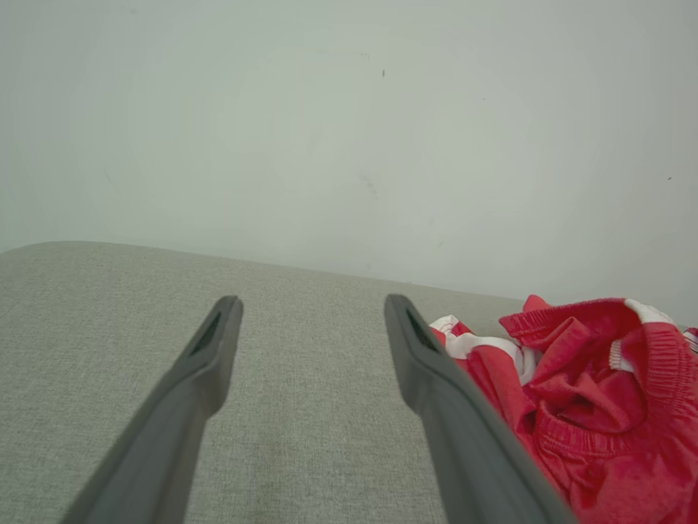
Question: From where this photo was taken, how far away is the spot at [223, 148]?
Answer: 54.7cm

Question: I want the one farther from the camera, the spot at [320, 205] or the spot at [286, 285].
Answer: the spot at [320, 205]

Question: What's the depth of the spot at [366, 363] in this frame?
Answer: 28.8cm

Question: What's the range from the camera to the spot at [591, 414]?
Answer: 23.4cm

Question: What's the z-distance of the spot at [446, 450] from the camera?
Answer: 6.8cm

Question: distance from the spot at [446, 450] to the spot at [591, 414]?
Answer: 22.3cm

